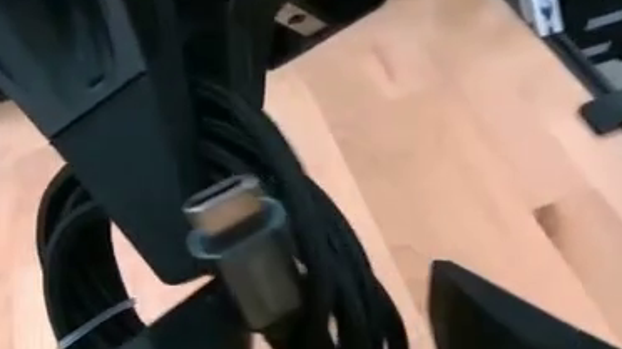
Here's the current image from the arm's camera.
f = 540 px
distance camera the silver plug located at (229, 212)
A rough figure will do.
9 cm
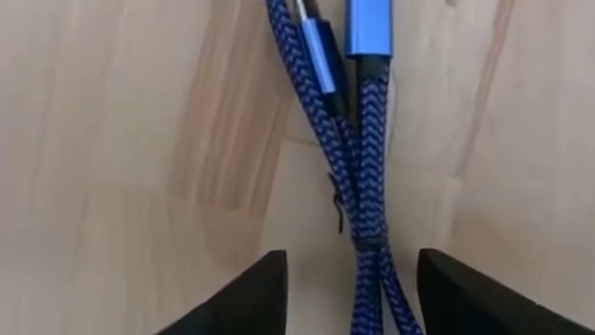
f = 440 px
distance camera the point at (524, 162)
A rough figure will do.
11 cm
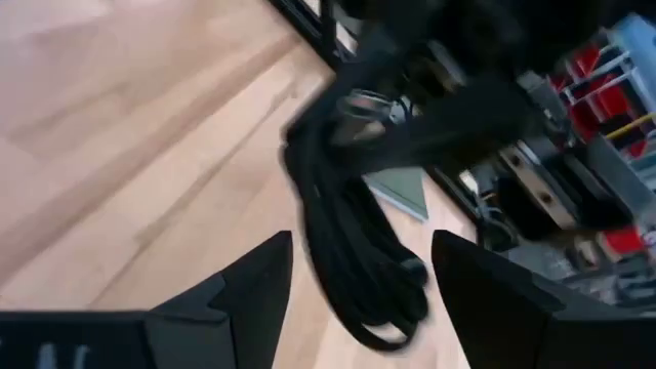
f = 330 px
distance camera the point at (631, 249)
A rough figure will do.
250 cm
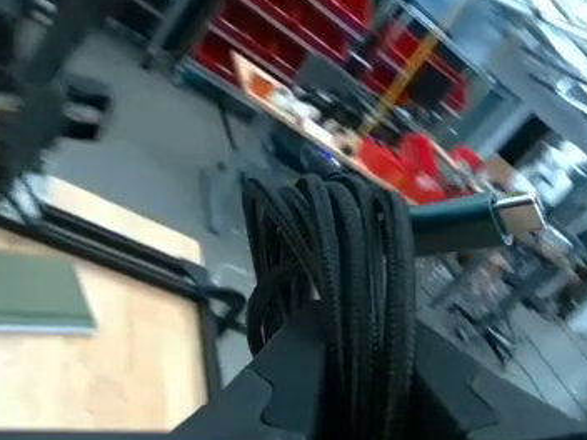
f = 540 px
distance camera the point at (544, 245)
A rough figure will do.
368 cm
